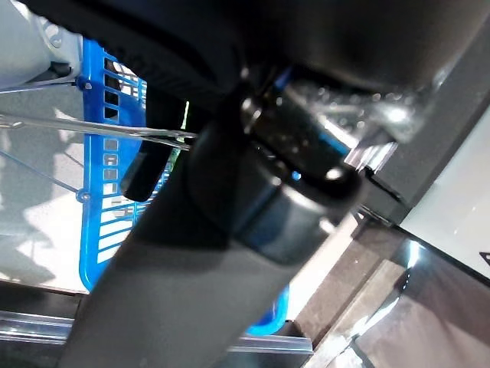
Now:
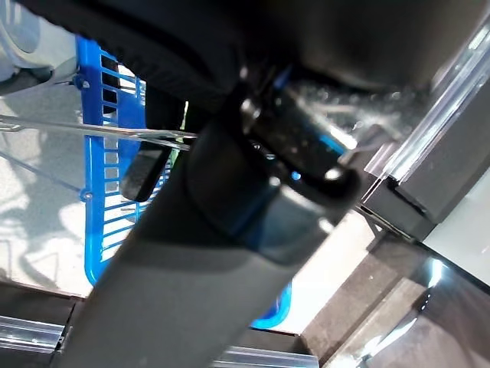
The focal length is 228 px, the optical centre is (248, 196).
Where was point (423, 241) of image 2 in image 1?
[400, 224]
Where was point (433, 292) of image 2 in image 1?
[412, 272]
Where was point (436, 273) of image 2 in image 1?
[413, 254]
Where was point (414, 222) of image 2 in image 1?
[391, 208]
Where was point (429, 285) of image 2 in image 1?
[408, 265]
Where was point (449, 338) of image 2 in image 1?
[429, 313]
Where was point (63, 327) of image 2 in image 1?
[73, 320]
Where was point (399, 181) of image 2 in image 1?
[374, 170]
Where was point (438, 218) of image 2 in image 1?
[411, 202]
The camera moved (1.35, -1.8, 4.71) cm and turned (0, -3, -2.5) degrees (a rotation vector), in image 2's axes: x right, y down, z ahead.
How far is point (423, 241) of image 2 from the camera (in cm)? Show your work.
In image 1: (400, 224)
Lens distortion: small
With the camera's turn undone = (400, 224) rotated by (0, 3, 2.5) degrees = (416, 232)
Shift in y = 232 − 241 = -9 px, too small to triangulate
Depth ≈ 68.7 cm
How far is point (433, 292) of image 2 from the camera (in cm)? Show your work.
In image 1: (412, 272)
Lens distortion: small
With the camera's turn undone = (412, 272) rotated by (0, 3, 2.5) degrees = (427, 283)
Shift in y = 283 − 292 = -9 px, too small to triangulate
Depth ≈ 80.7 cm
